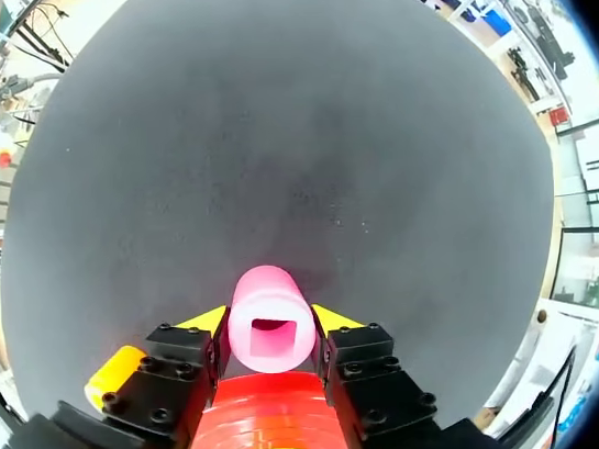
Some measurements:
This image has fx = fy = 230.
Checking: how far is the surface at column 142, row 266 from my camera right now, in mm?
118 mm.
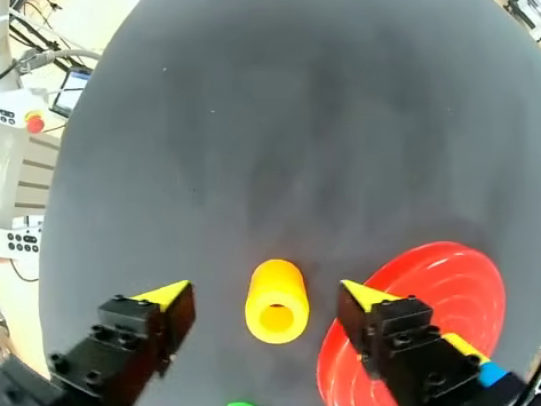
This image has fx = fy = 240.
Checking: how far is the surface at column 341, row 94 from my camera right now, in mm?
145 mm.
